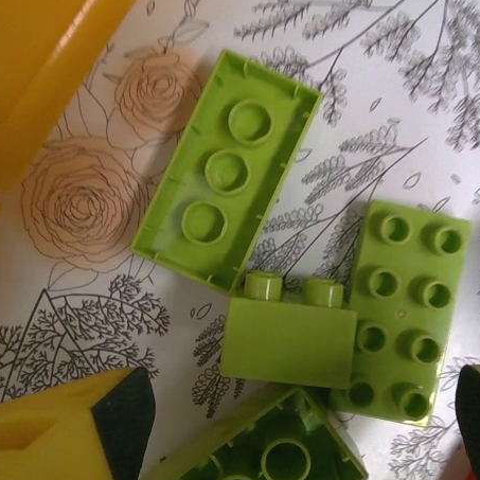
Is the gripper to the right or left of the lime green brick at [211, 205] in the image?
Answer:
right
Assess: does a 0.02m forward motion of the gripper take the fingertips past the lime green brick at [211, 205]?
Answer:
no
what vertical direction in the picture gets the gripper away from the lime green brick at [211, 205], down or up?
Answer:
down
